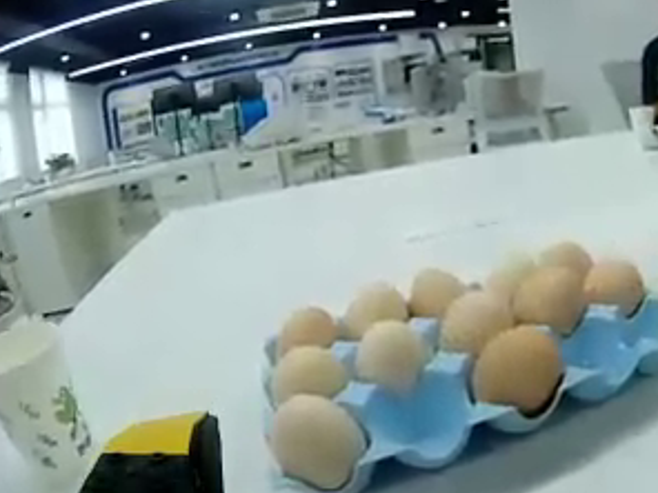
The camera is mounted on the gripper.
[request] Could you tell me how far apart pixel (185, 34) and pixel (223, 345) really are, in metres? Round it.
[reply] 6.1 m
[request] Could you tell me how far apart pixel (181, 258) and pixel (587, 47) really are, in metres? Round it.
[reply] 3.4 m
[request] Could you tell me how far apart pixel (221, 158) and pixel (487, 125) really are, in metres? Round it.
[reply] 1.8 m
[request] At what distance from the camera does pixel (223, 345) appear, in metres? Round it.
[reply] 0.4 m
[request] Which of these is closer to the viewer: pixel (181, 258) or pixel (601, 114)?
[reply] pixel (181, 258)
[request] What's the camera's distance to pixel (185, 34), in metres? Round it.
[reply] 5.5 m
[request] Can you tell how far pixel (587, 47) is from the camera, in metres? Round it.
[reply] 2.9 m
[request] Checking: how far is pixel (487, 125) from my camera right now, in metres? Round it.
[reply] 3.0 m
